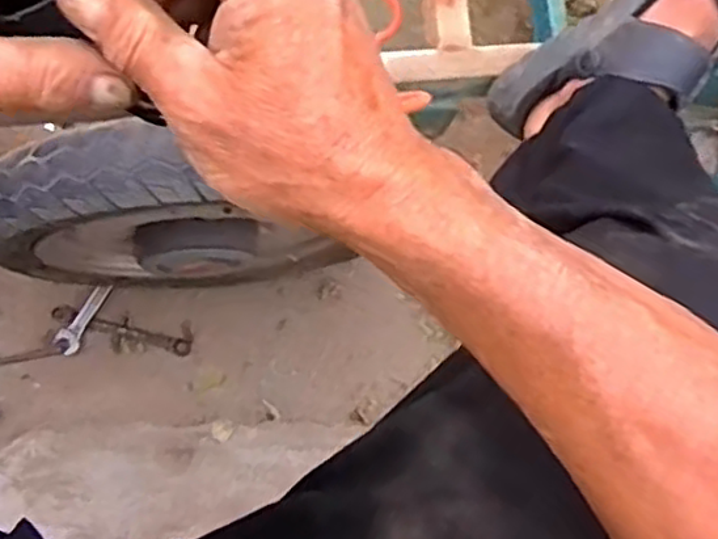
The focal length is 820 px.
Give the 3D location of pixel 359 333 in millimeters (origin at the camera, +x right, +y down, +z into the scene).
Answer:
(0, 80, 1025)

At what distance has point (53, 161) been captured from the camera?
2.103 ft

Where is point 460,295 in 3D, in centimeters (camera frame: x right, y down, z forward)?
(3.2, 0.8, 26.7)

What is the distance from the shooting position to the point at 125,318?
101.9cm

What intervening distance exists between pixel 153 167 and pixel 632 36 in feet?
1.30

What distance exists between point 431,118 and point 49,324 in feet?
1.79

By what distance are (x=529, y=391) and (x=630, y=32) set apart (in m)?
0.50

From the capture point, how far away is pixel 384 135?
0.27 meters

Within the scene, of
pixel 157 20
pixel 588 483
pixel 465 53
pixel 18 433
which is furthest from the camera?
pixel 18 433

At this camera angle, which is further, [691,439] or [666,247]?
[666,247]

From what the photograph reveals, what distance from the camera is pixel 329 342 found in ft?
3.37

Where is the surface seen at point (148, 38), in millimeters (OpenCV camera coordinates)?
(-67, -73, 256)

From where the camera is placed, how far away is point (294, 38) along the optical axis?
243mm

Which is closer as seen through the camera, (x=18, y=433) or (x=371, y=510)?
(x=371, y=510)

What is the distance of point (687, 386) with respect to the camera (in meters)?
0.27

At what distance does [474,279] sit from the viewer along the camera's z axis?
0.26m

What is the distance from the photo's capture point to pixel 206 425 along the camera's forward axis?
39.29 inches

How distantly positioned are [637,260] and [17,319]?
86.0cm

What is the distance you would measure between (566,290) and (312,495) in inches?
10.06

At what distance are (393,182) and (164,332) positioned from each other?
80.8 centimetres

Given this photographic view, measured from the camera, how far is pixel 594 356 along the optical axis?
0.27 m

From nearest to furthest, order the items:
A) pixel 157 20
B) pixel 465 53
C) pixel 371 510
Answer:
pixel 157 20 → pixel 371 510 → pixel 465 53
